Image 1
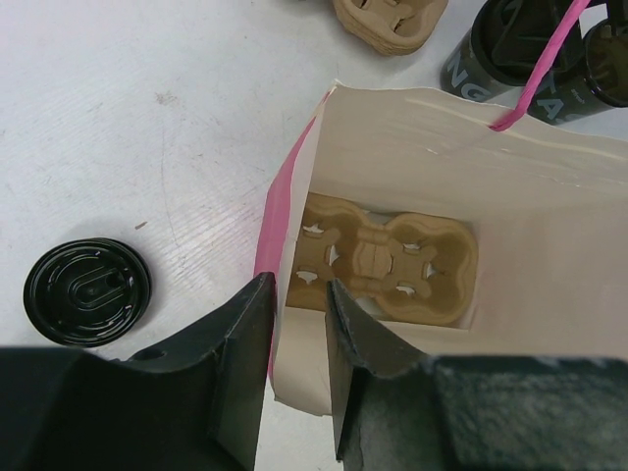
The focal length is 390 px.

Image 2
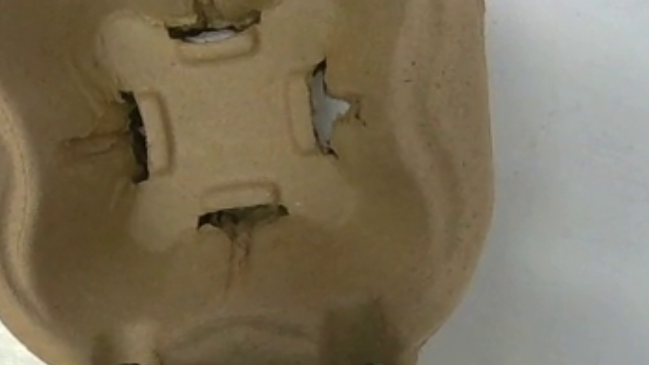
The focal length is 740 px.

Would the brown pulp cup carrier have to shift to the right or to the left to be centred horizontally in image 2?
right

